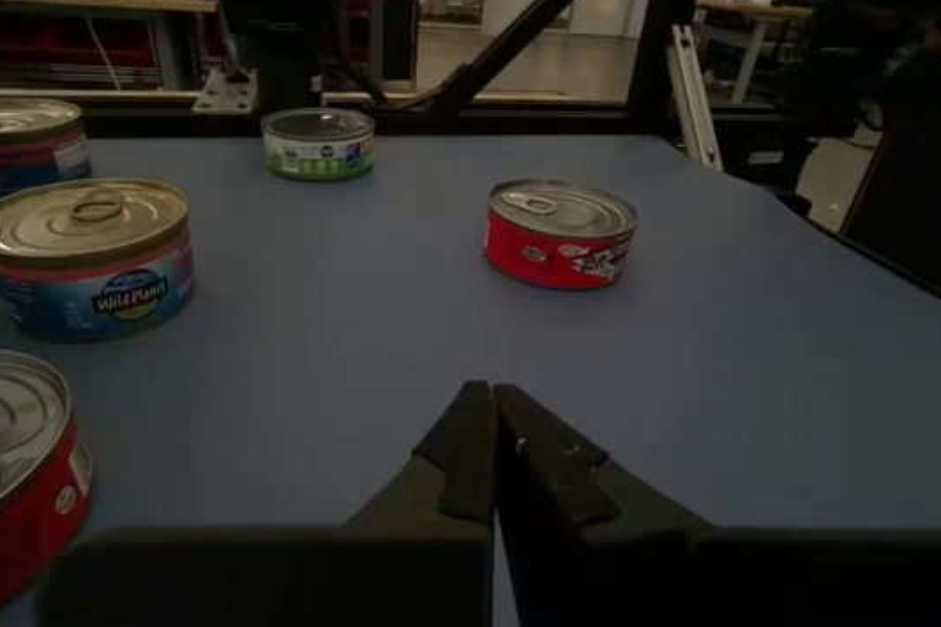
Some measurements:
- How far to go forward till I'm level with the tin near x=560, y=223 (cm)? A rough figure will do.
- ~20 cm
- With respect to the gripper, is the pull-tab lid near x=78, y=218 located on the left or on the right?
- left
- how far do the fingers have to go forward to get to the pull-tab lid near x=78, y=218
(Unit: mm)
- ~154 mm
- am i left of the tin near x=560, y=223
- yes
